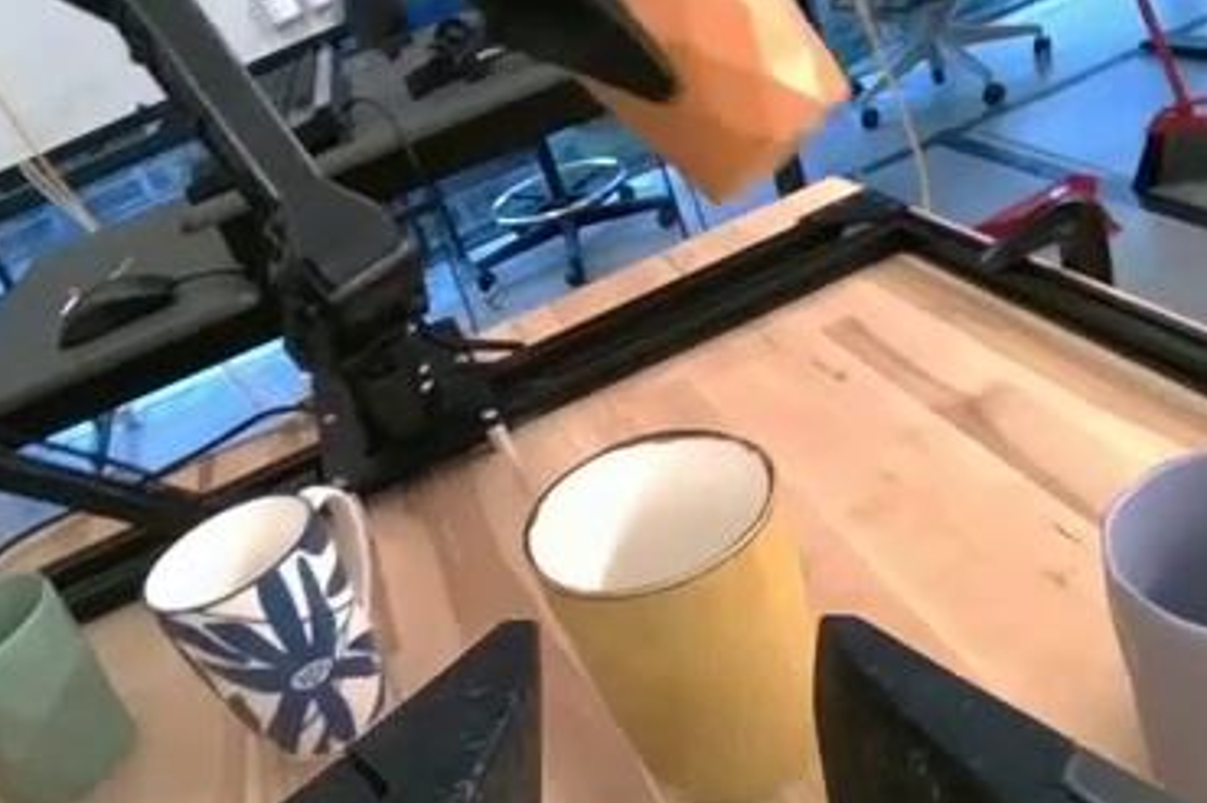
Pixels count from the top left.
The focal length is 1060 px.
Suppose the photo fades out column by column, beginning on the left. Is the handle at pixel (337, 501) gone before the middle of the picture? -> yes
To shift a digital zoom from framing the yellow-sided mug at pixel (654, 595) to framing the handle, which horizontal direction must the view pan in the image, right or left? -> left
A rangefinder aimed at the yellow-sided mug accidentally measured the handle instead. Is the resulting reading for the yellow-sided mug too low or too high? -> too high
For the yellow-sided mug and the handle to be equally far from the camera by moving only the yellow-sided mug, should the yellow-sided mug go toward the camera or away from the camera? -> away from the camera
